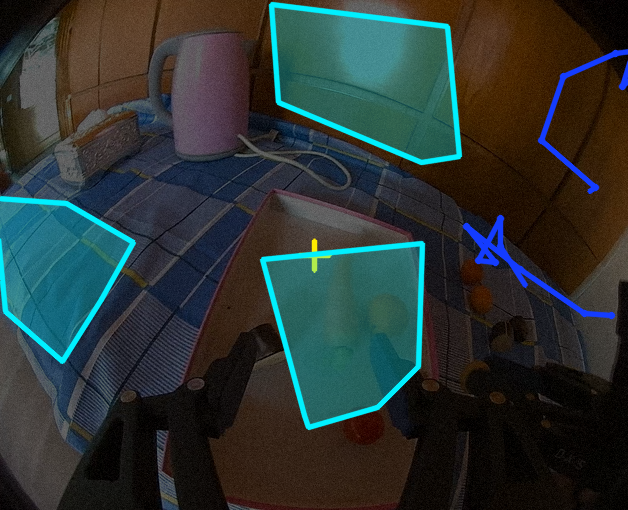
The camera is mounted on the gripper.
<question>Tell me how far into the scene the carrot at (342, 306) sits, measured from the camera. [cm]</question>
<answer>20.4 cm</answer>
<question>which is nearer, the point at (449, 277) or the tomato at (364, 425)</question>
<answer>the tomato at (364, 425)</answer>
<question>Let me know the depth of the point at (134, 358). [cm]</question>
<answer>14.9 cm</answer>
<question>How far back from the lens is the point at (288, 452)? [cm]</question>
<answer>13.6 cm</answer>
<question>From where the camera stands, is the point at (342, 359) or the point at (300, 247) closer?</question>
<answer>the point at (342, 359)</answer>
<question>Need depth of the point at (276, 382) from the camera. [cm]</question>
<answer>16.9 cm</answer>
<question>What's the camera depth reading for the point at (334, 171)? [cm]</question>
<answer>41.0 cm</answer>
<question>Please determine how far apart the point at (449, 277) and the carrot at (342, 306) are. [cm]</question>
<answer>21.0 cm</answer>
